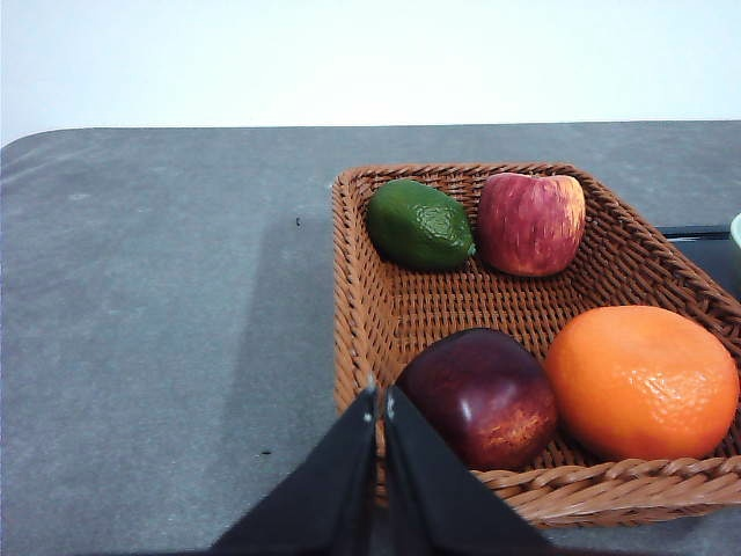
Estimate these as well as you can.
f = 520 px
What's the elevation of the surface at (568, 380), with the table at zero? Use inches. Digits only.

2.1

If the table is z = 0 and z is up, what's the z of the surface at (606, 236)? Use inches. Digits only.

1.9

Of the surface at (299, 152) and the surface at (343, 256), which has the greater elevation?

surface at (343, 256)

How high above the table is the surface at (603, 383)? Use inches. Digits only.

2.4

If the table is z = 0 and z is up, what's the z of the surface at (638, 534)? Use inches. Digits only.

0.0

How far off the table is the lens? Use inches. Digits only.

8.3

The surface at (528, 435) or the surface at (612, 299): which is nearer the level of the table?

surface at (612, 299)

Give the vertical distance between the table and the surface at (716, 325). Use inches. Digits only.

2.1

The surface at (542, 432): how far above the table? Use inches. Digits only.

1.9

